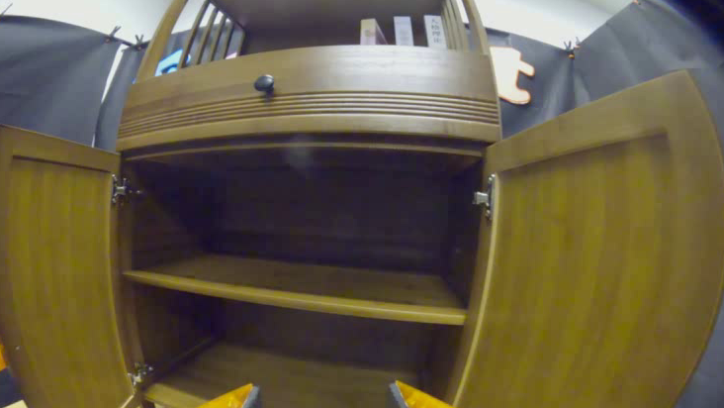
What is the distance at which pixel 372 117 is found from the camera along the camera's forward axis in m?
0.361

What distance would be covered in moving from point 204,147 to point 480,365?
0.470 meters

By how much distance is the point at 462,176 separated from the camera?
0.516 m

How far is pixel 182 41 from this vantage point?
962 millimetres

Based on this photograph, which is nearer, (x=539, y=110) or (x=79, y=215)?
(x=79, y=215)

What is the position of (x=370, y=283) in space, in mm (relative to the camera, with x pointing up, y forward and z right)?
(-144, 492, 15)

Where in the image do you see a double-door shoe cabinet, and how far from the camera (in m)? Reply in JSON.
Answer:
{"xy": [312, 100], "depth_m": 0.373}

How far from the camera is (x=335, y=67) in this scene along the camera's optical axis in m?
0.379

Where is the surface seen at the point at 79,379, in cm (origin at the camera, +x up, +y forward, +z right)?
(-27.8, 26.1, -43.3)

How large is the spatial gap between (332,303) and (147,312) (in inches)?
15.63

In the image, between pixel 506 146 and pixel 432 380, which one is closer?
pixel 506 146

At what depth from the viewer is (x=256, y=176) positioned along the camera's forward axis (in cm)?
73.3

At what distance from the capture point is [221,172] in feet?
2.302

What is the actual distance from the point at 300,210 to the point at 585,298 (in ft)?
2.057

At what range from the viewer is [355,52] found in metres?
0.382

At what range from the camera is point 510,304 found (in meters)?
0.269

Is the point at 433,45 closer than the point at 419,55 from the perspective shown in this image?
No

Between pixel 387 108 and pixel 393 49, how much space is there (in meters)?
0.111
